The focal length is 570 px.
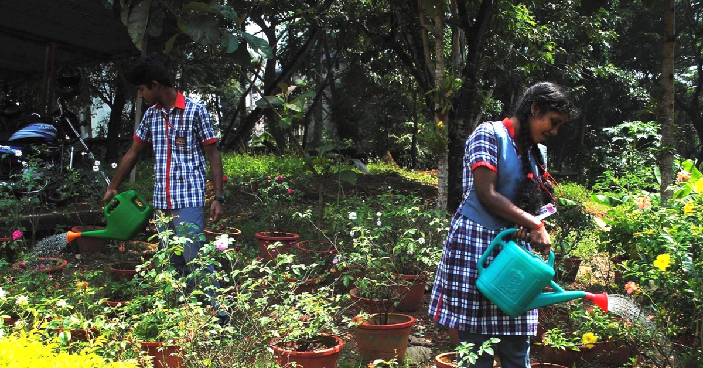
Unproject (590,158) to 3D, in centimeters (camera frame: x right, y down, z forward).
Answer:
(721, -77, 1730)

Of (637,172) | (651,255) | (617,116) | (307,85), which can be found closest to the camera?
(651,255)

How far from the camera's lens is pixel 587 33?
935 centimetres

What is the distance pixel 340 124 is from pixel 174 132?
12.1m

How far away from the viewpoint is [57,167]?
5.14 meters

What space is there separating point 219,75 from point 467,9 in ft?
23.4

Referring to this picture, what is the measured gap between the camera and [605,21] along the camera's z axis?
12180mm

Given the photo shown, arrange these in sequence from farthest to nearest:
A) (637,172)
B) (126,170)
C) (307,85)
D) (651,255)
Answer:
(307,85), (637,172), (126,170), (651,255)

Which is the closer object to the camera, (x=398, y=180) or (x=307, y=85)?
(x=398, y=180)

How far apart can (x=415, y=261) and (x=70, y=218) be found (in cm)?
309

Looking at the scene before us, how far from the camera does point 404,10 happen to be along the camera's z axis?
7539 mm

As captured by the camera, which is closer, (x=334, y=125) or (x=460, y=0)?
(x=460, y=0)

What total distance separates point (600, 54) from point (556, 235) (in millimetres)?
13995

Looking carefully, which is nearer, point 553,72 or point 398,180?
point 398,180

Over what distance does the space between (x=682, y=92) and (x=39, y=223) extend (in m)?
24.1

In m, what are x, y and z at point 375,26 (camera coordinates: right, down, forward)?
(0.37, -2.48, 9.02)

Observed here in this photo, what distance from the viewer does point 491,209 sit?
2.03 m

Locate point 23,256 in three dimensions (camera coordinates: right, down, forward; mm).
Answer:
(-2020, 445, 3523)

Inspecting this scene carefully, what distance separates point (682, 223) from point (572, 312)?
0.65 m

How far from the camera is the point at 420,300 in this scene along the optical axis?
12.6 ft

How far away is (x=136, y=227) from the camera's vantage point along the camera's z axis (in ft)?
10.0

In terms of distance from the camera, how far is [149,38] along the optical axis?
621 cm

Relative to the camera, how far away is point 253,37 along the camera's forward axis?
4191 millimetres
